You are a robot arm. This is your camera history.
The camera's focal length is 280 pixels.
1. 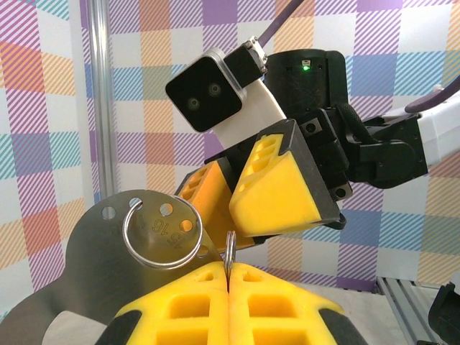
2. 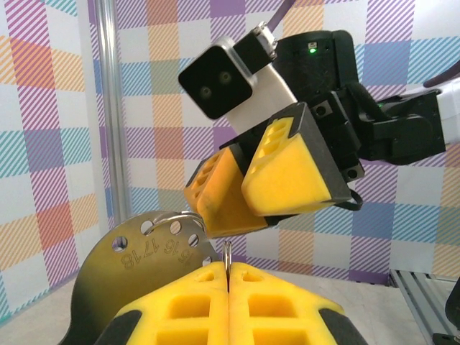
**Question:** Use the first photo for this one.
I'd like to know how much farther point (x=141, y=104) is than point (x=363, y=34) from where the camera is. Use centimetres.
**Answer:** Approximately 17.2 centimetres

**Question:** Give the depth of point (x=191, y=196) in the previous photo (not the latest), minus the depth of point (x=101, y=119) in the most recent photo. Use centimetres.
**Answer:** -62.9 centimetres

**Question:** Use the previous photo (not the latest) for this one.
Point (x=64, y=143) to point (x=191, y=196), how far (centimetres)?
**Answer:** Approximately 66.6 centimetres

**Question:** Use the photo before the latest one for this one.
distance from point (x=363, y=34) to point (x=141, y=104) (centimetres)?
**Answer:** Approximately 57.2 centimetres

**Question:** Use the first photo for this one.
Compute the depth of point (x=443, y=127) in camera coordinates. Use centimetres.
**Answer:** Approximately 25.5 centimetres

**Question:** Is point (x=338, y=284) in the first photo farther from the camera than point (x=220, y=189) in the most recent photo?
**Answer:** Yep

